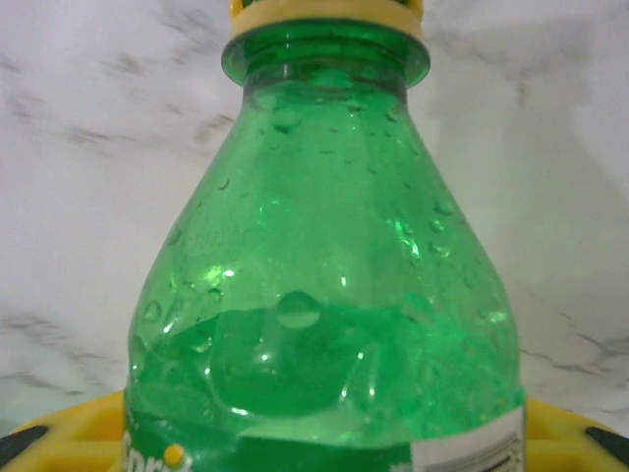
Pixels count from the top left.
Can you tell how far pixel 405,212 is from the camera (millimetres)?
The camera is 63 mm from pixel 405,212.
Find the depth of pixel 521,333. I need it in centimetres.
Roughly 10.1 cm.
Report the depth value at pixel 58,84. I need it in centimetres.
Roughly 14.6 cm.
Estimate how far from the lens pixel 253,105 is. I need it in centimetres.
About 7.2 cm from the camera.
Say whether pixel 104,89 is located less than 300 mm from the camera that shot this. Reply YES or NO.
YES
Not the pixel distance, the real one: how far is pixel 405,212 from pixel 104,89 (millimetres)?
Close to 129 mm.
